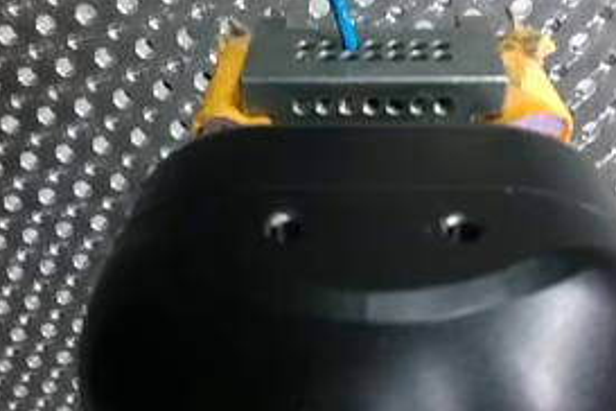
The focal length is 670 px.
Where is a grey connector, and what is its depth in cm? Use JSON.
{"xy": [368, 93], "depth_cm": 11.9}
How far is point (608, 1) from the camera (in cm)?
27.1
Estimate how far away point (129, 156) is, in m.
0.328
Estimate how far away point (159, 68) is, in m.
0.305
